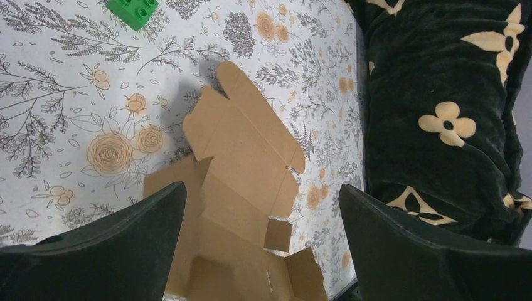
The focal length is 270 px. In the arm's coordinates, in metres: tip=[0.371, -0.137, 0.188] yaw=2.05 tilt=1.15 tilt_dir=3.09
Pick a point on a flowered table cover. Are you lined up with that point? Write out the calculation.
Flowered table cover: pixel (102, 81)
Where the gripper would land if lowered straight down: (130, 176)
Error right in the picture ≈ -0.028 m
Error up in the picture ≈ 0.088 m
Picture right, in the arm's axes = (cos(yaw), sin(yaw)) = (cos(2.05), sin(2.05)) = (-0.461, 0.887)
Picture up, in the arm's axes = (-sin(yaw), cos(yaw)) = (-0.887, -0.461)
Move = error right × picture right + error up × picture up = -0.028 × (-0.461, 0.887) + 0.088 × (-0.887, -0.461) = (-0.065, -0.065) m
Goal = tip + move = (0.371, -0.137) + (-0.065, -0.065) = (0.306, -0.202) m
Distance to move = √((-0.065)² + (-0.065)²) = 0.092 m
Lined up (within 0.02 m)? 0.092 ≥ 0.02, so no
